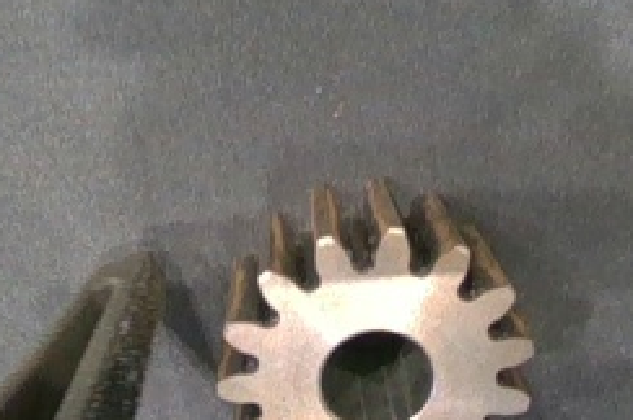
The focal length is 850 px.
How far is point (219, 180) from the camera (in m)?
0.124
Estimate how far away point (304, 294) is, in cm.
10.5
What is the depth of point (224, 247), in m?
0.129
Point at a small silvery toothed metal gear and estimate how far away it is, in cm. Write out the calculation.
Location: (354, 403)
Edges: (223, 332), (525, 362)
Size in pixels = √((525 - 223)² + (362 - 332)²) = 303 px
Real size ≈ 4.0 cm
Distance = focal length · real size / size in pixels = 850 · 4.0 / 303 = 11.2 cm
